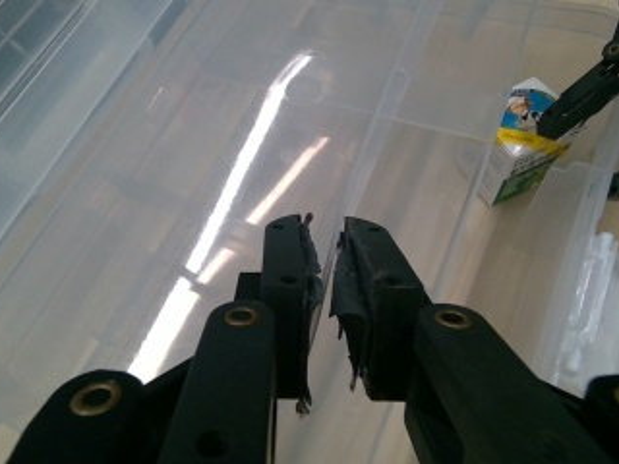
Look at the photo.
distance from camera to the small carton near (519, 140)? The distance between the lens and the small carton near (519, 140) is 0.251 metres.
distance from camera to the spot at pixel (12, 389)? The distance between the lens and the spot at pixel (12, 389) is 0.284 metres.
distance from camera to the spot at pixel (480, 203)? The distance between the lens and the spot at pixel (480, 203) is 0.311 metres.
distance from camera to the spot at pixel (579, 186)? The distance between the lens and the spot at pixel (579, 186) is 0.224 metres.
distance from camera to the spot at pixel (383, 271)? The distance between the lens and the spot at pixel (383, 271) is 0.084 metres.
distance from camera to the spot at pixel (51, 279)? The distance between the lens and the spot at pixel (51, 279) is 0.310 metres.
